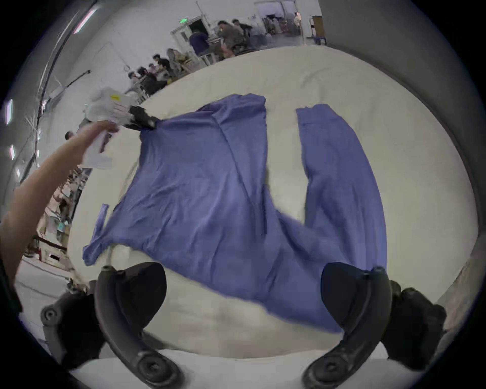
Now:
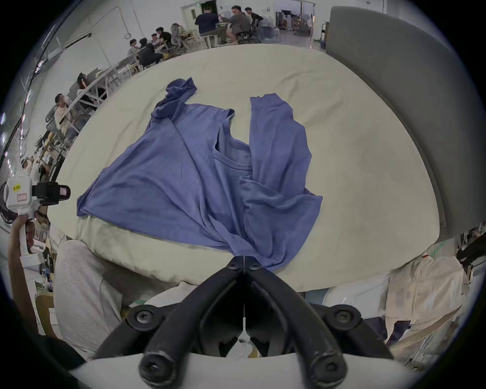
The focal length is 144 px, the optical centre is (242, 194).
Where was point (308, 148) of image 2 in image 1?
[368, 175]
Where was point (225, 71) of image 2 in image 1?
[232, 84]
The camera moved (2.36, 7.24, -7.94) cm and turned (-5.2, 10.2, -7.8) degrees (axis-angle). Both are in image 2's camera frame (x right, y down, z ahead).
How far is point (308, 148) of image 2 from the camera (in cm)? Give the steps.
Match in image 1: (368, 175)
Lens distortion: too large to triangulate
Depth by eye: about 26.1 cm
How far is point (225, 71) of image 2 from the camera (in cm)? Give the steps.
Match in image 1: (232, 84)
Lens distortion: too large to triangulate
Depth by eye: about 44.1 cm
